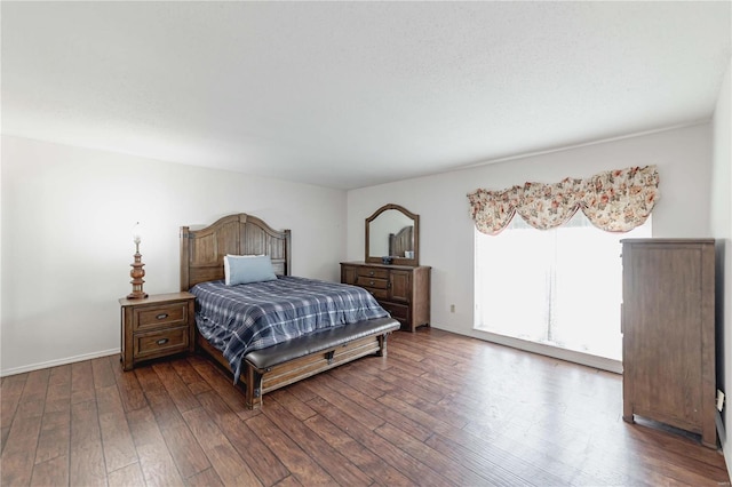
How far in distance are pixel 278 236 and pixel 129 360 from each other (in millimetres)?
2475

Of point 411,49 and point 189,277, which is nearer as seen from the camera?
point 411,49

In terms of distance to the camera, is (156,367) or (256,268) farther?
(256,268)

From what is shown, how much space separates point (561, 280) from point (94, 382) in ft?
15.8

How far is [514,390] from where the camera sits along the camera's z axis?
2682mm

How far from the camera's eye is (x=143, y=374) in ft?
9.75

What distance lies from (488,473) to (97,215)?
439 cm

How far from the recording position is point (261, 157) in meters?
3.72

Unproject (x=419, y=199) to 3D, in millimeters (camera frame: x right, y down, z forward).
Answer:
(846, -700, 4840)

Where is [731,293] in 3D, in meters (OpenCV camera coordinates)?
(2.11, 0.29, 1.75)

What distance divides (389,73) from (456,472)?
2.37 metres

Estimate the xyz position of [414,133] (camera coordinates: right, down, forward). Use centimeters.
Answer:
(47, -106, 291)

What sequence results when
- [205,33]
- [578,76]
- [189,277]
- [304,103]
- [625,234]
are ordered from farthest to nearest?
[189,277], [625,234], [304,103], [578,76], [205,33]

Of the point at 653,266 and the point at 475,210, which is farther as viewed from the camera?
the point at 475,210

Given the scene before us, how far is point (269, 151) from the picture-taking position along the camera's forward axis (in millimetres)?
3494

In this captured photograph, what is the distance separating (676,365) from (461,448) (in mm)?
1605

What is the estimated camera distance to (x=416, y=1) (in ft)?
4.24

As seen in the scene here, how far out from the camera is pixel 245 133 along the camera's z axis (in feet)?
9.56

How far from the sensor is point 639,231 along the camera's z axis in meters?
2.98

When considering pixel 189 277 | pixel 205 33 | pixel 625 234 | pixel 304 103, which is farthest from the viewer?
pixel 189 277

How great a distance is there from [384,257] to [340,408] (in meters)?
3.06

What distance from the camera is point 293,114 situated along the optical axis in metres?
2.49

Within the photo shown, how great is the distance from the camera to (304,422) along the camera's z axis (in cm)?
220
